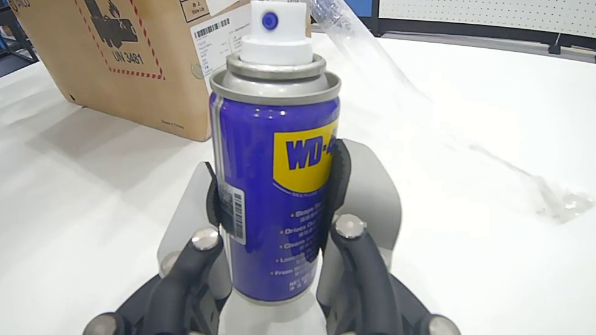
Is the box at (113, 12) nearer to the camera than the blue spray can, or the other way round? the blue spray can
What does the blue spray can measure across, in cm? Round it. roughly 4 cm
